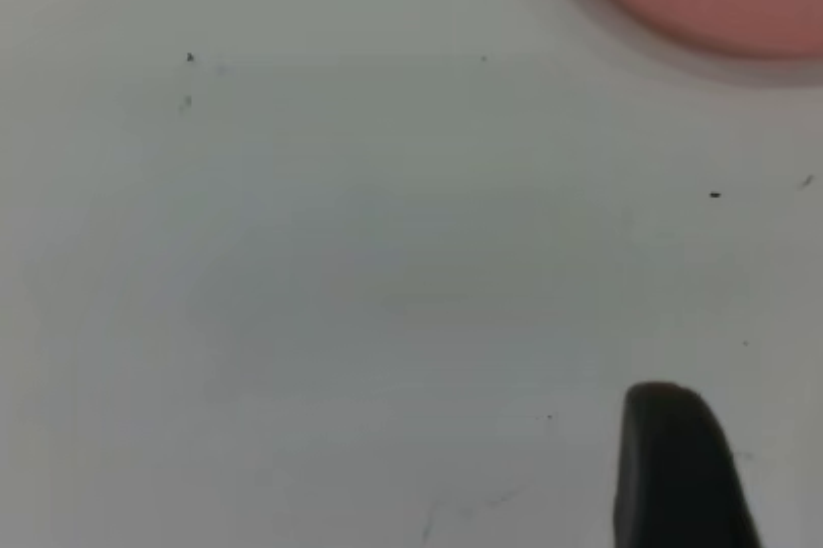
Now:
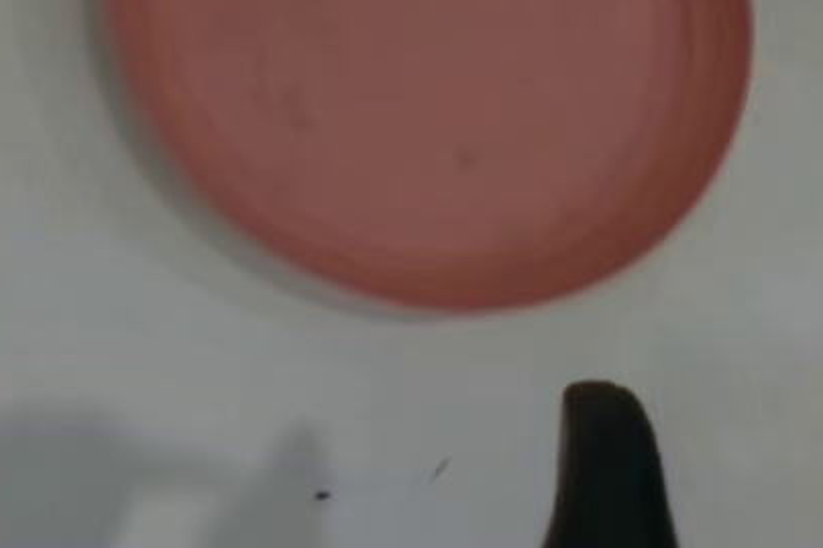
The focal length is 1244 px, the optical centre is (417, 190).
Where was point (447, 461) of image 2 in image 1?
[701, 212]
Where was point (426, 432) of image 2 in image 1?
[684, 196]
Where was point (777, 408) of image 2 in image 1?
out of view
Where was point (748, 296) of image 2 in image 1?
out of view
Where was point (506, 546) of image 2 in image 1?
[753, 262]
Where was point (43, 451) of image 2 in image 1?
[432, 211]
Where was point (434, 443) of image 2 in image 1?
[691, 201]
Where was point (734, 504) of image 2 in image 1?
out of view
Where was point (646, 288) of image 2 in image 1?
out of view
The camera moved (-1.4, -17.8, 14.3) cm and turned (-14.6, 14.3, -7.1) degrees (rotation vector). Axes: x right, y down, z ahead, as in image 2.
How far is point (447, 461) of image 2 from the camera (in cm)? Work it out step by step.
In image 1: (701, 212)
Lens distortion: small
Corrected for the turn = (701, 212) rotated by (14.6, -14.3, 7.1) degrees = (403, -92)
Shift in y = -92 - 461 = -553 px
Pixels from centre = -92 - 190 = -282 px
Depth = (focal length * move down - pixels from centre * move ahead) / shift = (1244 * (-17.8) - (-282) * 14.3) / (-553) = (-22143.2 - (-4032.6)) / (-553) = -18110.6 / (-553) = 32.7 cm
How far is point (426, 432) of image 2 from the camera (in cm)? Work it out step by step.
In image 1: (684, 196)
Lens distortion: small
Corrected for the turn = (684, 196) rotated by (14.6, -14.3, 7.1) degrees = (389, -111)
Shift in y = -111 - 432 = -543 px
Pixels from centre = -111 - 190 = -301 px
Depth = (focal length * move down - pixels from centre * move ahead) / shift = (1244 * (-17.8) - (-301) * 14.3) / (-543) = (-22143.2 - (-4304.3)) / (-543) = -17838.9 / (-543) = 32.9 cm
